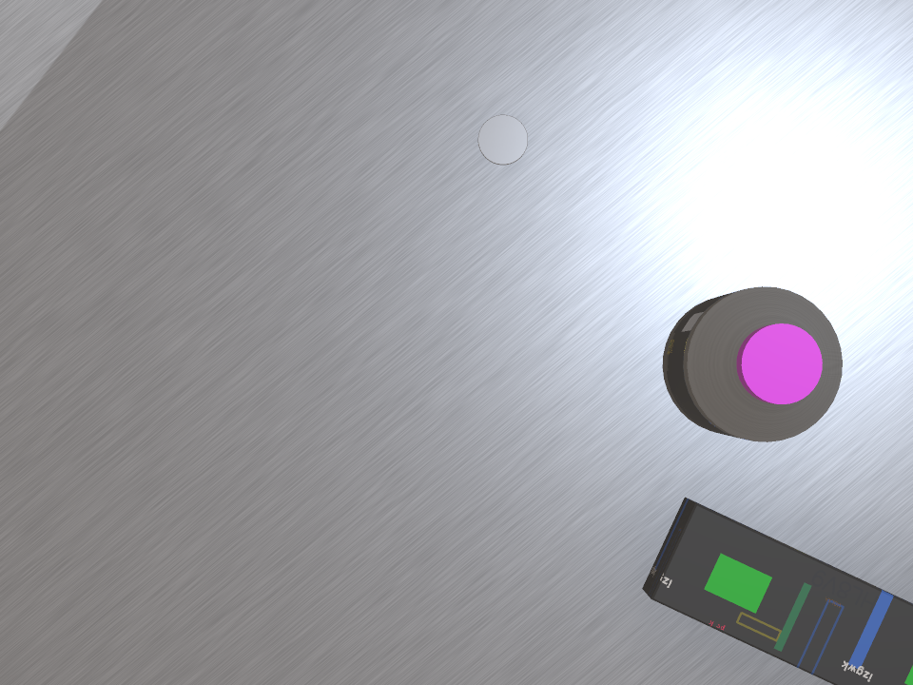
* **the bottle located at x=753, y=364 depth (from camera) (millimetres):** 700
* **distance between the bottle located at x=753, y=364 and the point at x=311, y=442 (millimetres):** 218
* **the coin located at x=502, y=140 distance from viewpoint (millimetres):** 827
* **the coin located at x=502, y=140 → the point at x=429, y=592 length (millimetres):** 200
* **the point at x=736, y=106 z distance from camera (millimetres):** 829
